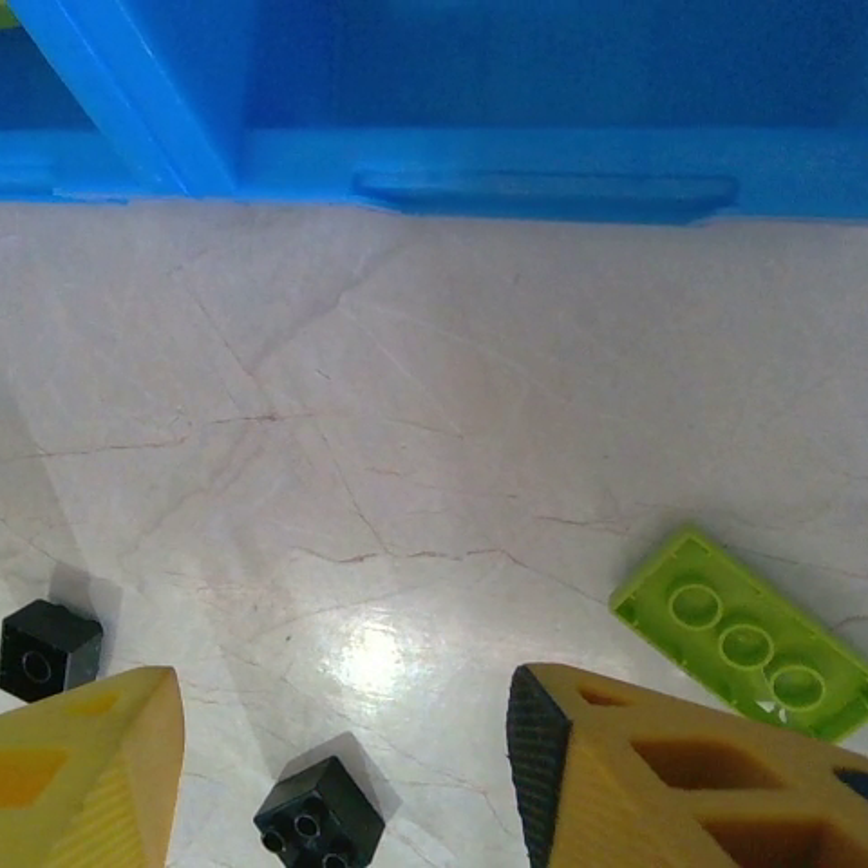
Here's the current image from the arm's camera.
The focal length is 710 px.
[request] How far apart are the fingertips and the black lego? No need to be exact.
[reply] I'd put it at 0.17 m.
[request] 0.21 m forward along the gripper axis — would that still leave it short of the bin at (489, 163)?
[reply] No
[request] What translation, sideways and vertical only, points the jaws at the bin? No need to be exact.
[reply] Jog 0.03 m to the right and 0.06 m up.
